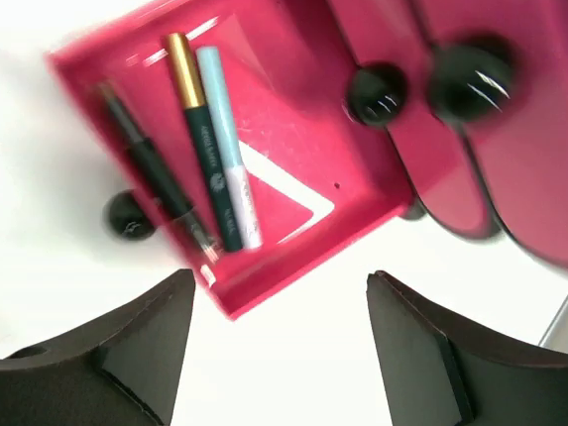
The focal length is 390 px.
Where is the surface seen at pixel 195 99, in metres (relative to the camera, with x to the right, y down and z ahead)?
(-0.051, -0.066, 0.227)

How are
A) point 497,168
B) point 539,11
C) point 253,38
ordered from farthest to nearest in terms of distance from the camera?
point 253,38 → point 497,168 → point 539,11

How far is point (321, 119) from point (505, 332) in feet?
0.937

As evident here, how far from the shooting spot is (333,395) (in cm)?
32.2

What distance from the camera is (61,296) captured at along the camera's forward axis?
24.2 cm

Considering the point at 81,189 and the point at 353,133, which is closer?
the point at 81,189

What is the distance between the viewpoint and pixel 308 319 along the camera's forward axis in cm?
30.1

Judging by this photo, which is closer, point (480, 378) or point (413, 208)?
point (480, 378)

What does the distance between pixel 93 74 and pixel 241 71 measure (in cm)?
8.4

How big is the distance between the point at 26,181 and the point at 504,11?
0.802ft

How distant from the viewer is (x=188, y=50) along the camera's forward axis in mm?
224

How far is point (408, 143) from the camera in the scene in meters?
0.201

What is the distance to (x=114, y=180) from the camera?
0.787ft

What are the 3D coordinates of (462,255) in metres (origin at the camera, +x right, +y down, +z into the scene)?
(0.156, 0.037, 0.338)

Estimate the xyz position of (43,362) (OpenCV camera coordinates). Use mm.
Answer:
(-41, 25, 65)

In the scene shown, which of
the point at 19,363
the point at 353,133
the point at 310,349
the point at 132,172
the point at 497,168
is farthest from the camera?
the point at 310,349

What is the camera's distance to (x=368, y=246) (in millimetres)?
306

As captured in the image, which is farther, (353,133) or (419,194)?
(353,133)

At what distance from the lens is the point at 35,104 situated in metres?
0.220

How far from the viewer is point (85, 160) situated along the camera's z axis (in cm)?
23.3

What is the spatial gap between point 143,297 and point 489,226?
0.157 meters

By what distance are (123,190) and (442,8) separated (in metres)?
0.197

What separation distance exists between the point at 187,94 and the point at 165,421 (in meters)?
0.173
